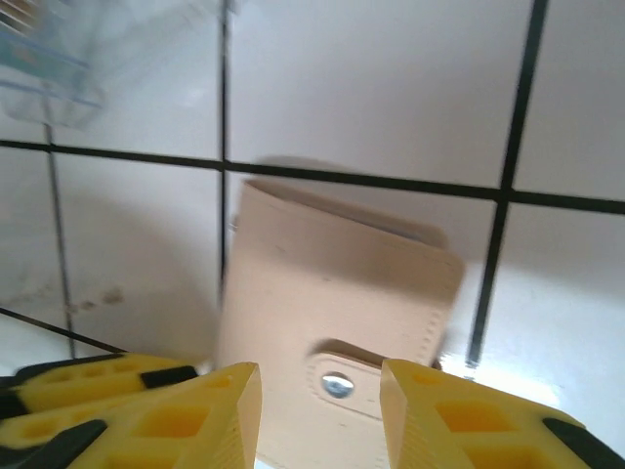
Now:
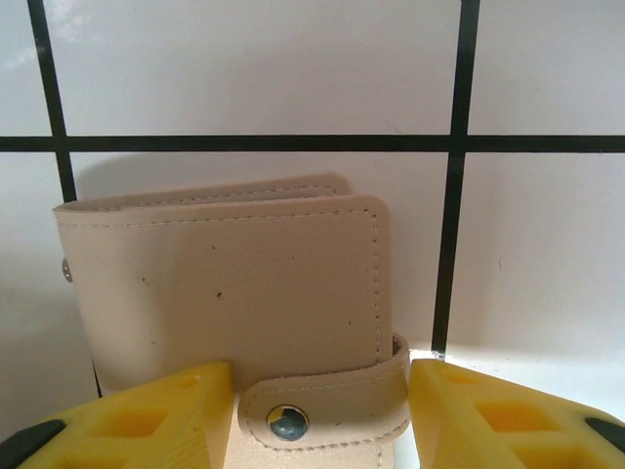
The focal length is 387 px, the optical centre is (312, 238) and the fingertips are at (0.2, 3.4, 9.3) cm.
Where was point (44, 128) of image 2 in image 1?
[213, 153]
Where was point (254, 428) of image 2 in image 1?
[312, 378]
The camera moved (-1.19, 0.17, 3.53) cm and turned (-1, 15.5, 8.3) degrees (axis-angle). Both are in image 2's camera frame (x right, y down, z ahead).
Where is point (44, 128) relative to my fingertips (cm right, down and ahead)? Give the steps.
Same point in image 1: (213, 153)
Lens distortion: small, but there's too little parallax to triangulate reliably
Estimated depth ≈ 9.8 cm
Right of the camera = (x − centre x) × depth ÷ focal length = (44 − 312) × 9.8 ÷ 387 = -6.8 cm
Down from the camera = (y − centre y) × depth ÷ focal length = (128 − 238) × 9.8 ÷ 387 = -2.8 cm
Offset = (right, down, depth) − fingertips = (-6.8, -2.8, 9.8) − (0.2, 3.4, 9.3) = (-7.0, -6.2, 0.5) cm
Between the fingers? no
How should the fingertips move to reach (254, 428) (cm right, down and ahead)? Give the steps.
Same point in image 1: (312, 378)
Lens distortion: small
Without the rotation = (312, 378) rotated by (1, -15.5, -8.3) degrees = (226, 381)
Disparity in y = 381 − 428 = -47 px
Pixels from centre = 381 − 238 = 143 px
Depth = (focal length × move down − pixels from centre × move ahead) ÷ disparity = (387 × 0.17 − 143 × 3.53) ÷ (-47) = (65.79 − 504.79) ÷ (-47) = -439 ÷ (-47) = 9.3 cm
Right of the camera = (x − centre x) × depth ÷ focal length = (254 − 312) × 9.3 ÷ 387 = -1.4 cm
Down from the camera = (y − centre y) × depth ÷ focal length = (428 − 238) × 9.3 ÷ 387 = 4.6 cm
Offset = (right, down, depth) − fingertips = (-1.4, 4.6, 9.3) − (0.2, 3.4, 9.3) = (-1.6, 1.2, 0.0) cm
Between the fingers? maybe
